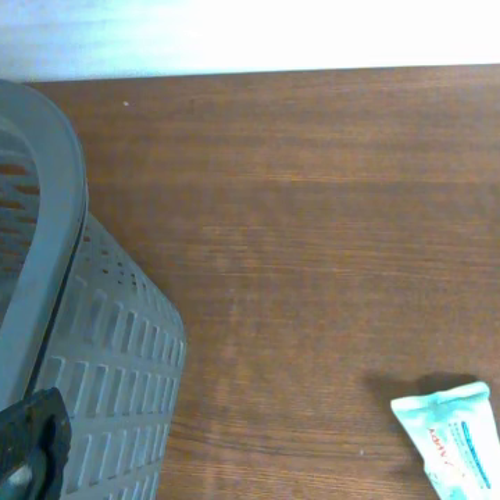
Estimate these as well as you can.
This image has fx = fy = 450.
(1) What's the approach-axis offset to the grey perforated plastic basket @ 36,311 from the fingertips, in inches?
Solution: 2.7 in
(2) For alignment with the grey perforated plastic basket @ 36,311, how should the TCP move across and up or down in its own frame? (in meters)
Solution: left by 0.095 m; down by 0.021 m
